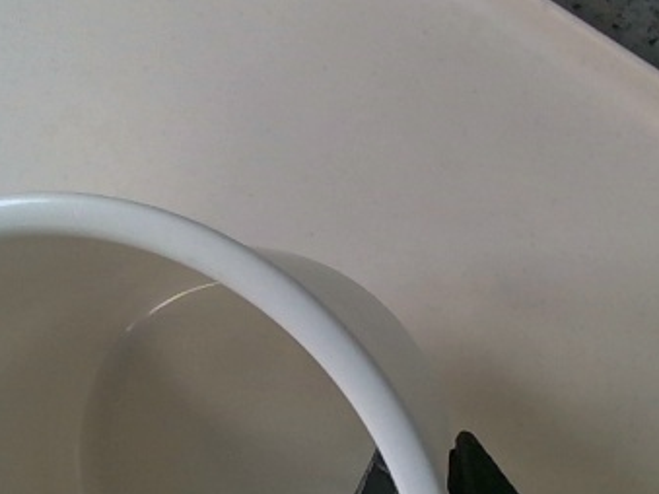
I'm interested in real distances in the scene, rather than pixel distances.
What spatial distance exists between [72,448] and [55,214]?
101mm

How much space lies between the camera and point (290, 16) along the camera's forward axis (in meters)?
0.22

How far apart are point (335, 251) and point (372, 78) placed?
0.05 metres

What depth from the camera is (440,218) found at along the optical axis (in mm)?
206

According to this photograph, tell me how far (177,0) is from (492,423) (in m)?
0.14

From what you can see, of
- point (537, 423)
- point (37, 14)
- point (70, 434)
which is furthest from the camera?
point (37, 14)

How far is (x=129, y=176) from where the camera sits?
8.36 inches

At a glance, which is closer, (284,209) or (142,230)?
(142,230)

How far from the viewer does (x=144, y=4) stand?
219 mm

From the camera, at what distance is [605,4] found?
212mm

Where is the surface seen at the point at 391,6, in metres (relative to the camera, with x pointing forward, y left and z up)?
(0.215, -0.017, 0.066)

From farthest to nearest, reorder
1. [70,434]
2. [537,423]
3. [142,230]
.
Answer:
[537,423] → [70,434] → [142,230]

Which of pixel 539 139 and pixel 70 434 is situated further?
pixel 539 139

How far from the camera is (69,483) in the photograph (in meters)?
0.17

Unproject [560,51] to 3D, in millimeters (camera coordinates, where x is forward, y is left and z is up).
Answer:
(206, -62, 52)

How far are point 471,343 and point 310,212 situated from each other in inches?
2.16

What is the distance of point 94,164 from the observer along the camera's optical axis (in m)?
0.21

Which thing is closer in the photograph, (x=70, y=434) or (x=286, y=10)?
(x=70, y=434)

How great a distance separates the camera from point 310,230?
0.21m

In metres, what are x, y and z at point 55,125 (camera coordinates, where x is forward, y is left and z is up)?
(0.216, 0.074, 0.033)

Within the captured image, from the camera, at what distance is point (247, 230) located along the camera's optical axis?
20.8cm

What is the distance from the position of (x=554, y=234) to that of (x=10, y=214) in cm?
15.1
